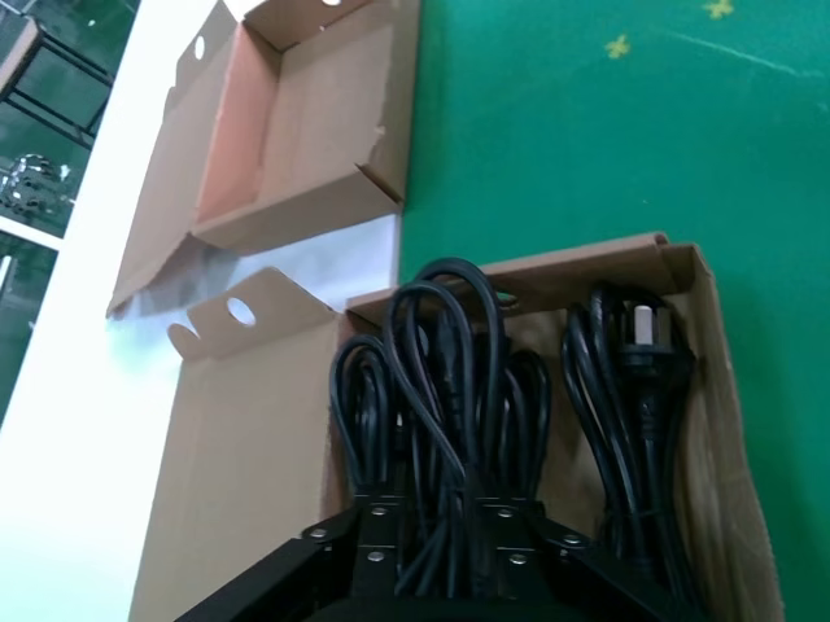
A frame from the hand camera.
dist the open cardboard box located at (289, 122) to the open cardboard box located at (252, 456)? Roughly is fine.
311 mm

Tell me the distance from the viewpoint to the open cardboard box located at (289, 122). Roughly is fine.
482 mm

